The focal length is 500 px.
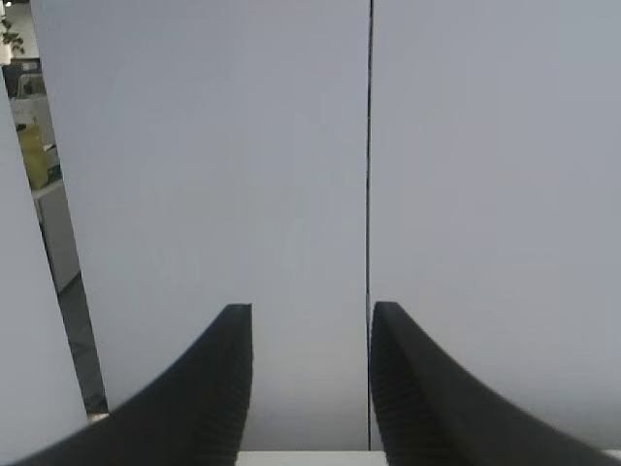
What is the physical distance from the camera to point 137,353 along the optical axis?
2.285 ft

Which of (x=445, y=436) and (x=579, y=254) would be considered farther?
(x=579, y=254)

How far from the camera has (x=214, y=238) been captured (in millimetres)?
631

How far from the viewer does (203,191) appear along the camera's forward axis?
0.608 metres

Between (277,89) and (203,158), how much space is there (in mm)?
121

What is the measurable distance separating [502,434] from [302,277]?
584 millimetres

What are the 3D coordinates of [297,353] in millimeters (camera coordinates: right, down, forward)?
(-26, 184, 691)

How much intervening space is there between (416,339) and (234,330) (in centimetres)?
3.7

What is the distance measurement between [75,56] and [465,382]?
1.930 ft

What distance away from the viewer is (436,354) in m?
0.094

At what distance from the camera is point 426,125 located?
0.568 metres

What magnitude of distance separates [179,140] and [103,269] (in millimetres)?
207

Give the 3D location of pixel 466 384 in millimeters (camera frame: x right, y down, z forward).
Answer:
(25, 27, 84)

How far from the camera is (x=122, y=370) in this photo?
708 mm

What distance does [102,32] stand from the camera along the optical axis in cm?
54.3

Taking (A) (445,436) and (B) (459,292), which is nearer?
(A) (445,436)

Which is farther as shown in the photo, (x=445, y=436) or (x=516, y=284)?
(x=516, y=284)

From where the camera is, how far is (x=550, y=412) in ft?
2.321

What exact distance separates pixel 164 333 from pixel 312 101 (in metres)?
0.372

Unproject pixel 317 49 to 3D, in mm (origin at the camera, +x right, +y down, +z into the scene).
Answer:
(1, -183, 539)

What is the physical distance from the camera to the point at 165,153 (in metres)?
0.591
